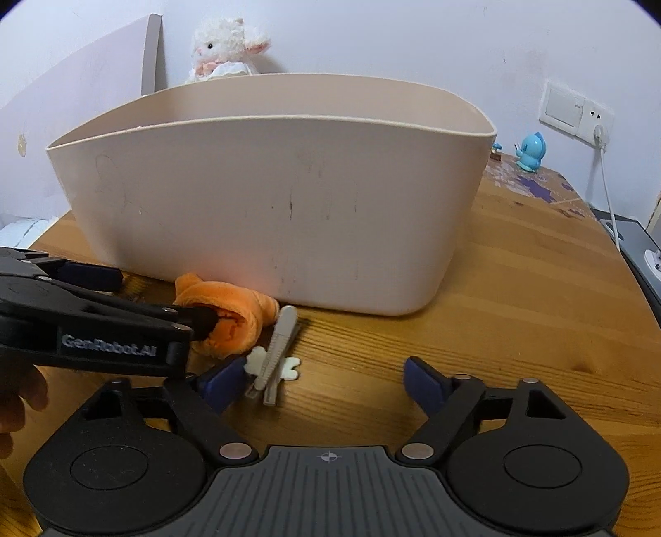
Q1. How far does the camera sit from the big beige plastic basket at x=269, y=215? In cm, please. Roughly is fine.
A1. ~13cm.

Q2. Checking: how far is the round wooden tabletop at x=517, y=314 from my camera right now? In cm, please. Roughly is fine.
A2. ~20cm.

Q3. Which lies at a shorter distance from the camera: the grey hair clip at x=277, y=351 or the plush lamb at x=229, y=50?
A3. The grey hair clip.

Q4. How far off is the spot at x=458, y=210 from whoever took this picture? In cm, please. Roughly is fine.
A4. ~13cm.

